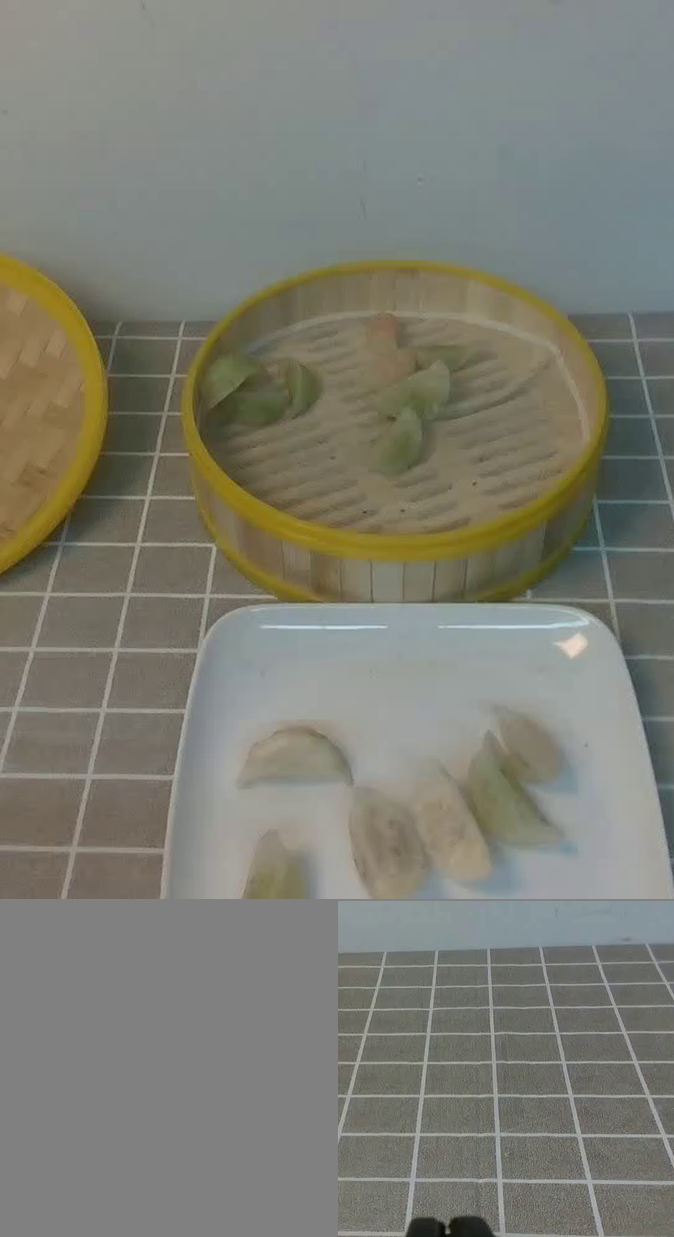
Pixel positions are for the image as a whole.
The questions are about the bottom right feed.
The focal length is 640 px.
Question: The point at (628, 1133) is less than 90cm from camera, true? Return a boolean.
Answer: true

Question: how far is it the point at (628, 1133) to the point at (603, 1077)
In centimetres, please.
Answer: Approximately 5.5cm.

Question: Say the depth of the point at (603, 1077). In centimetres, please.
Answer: 42.2cm, roughly.

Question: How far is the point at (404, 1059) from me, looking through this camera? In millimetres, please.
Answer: 432mm or so.

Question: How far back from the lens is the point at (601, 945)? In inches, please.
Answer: Roughly 23.2in.

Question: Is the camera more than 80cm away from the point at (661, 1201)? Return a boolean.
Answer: false

